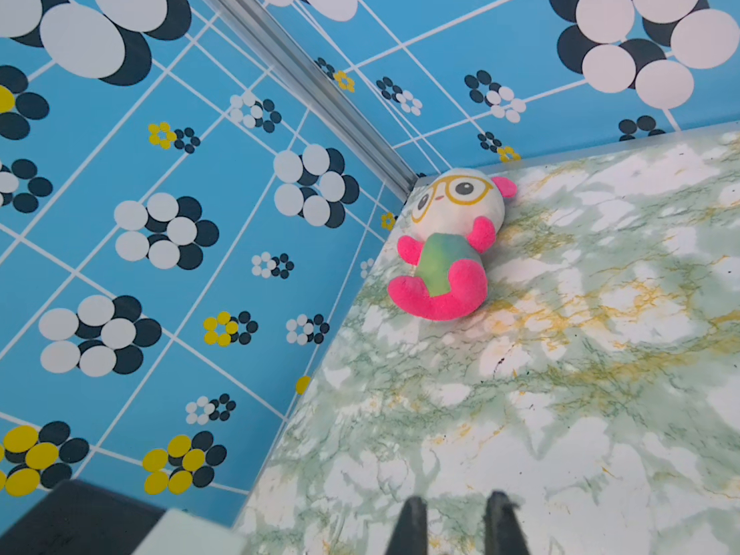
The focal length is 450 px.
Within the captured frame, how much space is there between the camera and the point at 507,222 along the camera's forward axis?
20.97 inches

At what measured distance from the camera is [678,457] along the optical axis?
10.78 inches

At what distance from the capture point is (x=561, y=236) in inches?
17.83

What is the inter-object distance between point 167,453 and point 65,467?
10.5 cm

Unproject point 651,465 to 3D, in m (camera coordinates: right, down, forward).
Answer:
(0.196, 0.123, 0.284)

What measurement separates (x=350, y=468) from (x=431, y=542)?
1.539 ft

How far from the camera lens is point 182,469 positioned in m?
0.68

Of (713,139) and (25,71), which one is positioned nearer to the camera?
(713,139)

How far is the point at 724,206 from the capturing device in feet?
1.09

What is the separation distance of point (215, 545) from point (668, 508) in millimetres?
290

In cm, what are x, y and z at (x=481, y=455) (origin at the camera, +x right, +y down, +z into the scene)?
(10.4, 15.0, 39.5)

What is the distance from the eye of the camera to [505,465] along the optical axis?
0.37 metres

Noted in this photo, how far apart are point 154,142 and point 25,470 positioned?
1.268 ft

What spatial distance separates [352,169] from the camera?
791 mm

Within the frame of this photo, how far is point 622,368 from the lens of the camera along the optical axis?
13.11 inches

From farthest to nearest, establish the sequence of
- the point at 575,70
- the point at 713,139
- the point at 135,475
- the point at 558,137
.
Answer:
1. the point at 135,475
2. the point at 558,137
3. the point at 575,70
4. the point at 713,139

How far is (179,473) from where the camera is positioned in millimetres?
675

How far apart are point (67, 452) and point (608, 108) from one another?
2.429 ft

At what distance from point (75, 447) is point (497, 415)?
0.51 metres

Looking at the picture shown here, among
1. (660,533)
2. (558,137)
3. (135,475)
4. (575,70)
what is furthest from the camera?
(135,475)

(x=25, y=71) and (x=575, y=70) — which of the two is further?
(x=25, y=71)

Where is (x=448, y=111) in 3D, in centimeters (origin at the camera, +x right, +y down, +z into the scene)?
(11.8, -22.4, 62.3)

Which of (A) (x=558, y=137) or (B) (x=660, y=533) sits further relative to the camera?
(A) (x=558, y=137)
